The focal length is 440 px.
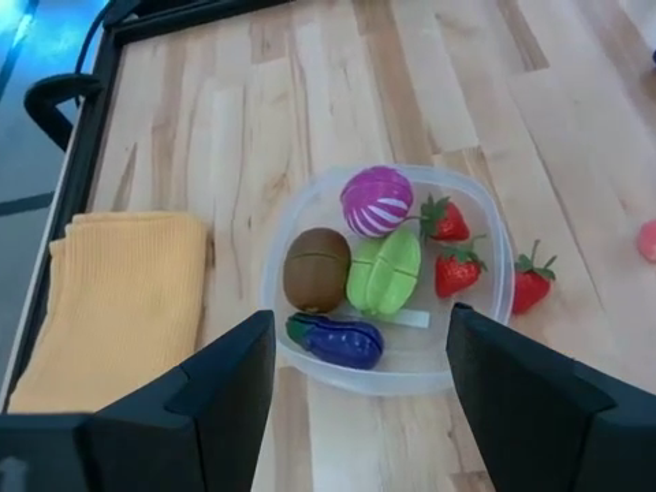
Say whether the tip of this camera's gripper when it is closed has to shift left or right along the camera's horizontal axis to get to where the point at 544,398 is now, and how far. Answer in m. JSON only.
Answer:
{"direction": "right", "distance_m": 0.025}

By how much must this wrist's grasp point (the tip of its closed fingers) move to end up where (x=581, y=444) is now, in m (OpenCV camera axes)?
(0.027, 0.006, -0.050)

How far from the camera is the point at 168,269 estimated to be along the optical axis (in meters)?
0.374

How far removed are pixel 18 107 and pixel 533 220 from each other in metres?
2.458

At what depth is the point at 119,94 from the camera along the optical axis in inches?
21.58

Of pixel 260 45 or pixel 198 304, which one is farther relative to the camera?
pixel 260 45

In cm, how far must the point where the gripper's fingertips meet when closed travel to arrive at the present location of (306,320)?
21.7

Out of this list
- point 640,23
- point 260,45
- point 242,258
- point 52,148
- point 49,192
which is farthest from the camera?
point 52,148

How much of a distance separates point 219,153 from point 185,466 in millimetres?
439

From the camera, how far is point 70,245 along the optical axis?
38.1 centimetres

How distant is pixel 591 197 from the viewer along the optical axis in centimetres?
36.2

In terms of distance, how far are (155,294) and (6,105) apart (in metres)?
2.353

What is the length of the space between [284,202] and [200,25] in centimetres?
33.6

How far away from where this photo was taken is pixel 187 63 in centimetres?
55.3

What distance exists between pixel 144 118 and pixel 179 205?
5.95 inches

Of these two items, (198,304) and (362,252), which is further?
(198,304)

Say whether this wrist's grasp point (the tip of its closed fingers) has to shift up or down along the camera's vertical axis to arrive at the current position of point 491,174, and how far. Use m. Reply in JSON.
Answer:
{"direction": "up", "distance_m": 0.083}

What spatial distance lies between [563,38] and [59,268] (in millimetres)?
534

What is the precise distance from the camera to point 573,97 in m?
0.415

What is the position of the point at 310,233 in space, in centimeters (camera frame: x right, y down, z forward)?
(-1.4, -1.0, 34.0)

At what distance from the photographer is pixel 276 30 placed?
0.552 meters

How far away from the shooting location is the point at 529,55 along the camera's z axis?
0.451m

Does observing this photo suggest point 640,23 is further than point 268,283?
Yes

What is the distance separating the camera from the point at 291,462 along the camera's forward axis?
0.305 metres

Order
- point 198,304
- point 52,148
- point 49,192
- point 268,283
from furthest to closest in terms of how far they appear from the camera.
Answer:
1. point 52,148
2. point 49,192
3. point 198,304
4. point 268,283

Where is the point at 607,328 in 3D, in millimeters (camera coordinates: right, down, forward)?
(195, 58, 311)

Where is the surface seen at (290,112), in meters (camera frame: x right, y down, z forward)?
(-0.041, -0.143, 0.474)
